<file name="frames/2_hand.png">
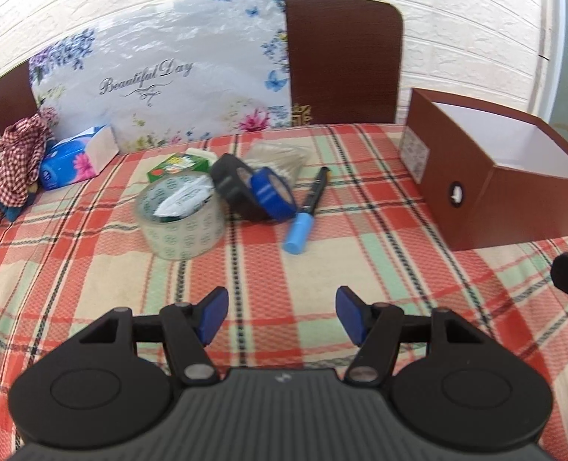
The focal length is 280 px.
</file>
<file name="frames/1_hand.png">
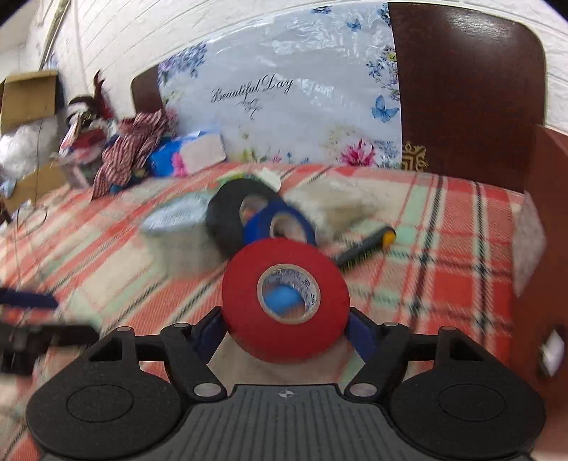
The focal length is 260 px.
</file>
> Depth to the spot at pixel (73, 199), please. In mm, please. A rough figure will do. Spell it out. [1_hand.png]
Five hundred forty-seven millimetres
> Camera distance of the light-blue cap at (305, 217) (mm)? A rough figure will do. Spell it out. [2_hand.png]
Two hundred sixty-four millimetres
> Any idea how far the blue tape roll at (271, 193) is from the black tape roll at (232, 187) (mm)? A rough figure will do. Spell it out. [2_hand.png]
Thirty-seven millimetres
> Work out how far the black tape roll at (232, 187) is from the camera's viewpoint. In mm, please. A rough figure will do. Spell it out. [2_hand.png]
Two hundred forty-three millimetres
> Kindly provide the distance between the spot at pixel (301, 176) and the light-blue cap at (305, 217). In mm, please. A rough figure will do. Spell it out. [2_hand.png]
Ninety-five millimetres
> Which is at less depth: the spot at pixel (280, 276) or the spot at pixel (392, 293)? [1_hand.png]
The spot at pixel (280, 276)
